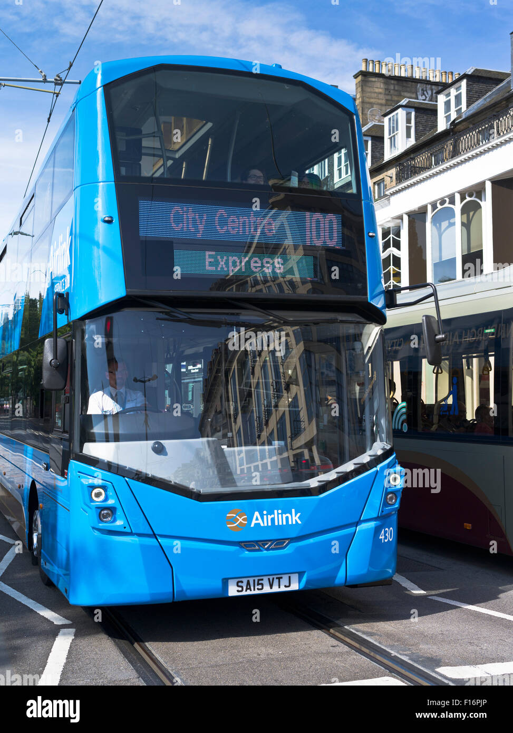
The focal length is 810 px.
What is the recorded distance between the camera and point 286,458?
6.27m

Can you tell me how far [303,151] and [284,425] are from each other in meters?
2.34

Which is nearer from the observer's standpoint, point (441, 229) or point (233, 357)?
point (233, 357)

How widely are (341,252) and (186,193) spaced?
135 cm

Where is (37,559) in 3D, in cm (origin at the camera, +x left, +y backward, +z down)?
(232, -859, 204)

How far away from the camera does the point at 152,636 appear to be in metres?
6.24

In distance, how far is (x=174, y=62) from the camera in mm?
6668

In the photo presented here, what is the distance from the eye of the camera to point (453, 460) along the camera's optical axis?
9406 mm

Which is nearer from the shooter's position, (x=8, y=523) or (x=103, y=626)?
(x=103, y=626)

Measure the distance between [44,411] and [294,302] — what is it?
9.68 ft

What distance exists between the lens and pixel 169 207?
6203 mm

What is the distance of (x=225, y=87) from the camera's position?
268 inches

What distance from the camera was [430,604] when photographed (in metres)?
7.31

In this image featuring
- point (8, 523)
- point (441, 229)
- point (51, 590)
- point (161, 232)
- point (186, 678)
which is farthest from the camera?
point (441, 229)

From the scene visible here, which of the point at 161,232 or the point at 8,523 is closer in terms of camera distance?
the point at 161,232

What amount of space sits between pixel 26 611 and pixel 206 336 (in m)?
3.05

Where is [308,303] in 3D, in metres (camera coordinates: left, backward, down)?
(-0.42, -6.47, -0.50)

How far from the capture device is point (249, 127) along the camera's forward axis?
673 centimetres

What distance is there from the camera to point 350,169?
6.91 m

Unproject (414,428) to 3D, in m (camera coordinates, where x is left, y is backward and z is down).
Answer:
(-1.99, -10.25, 0.78)

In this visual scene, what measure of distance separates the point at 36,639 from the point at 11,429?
5.25m

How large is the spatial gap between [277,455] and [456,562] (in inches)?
167

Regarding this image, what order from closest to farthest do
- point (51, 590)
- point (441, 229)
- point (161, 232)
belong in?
point (161, 232) < point (51, 590) < point (441, 229)
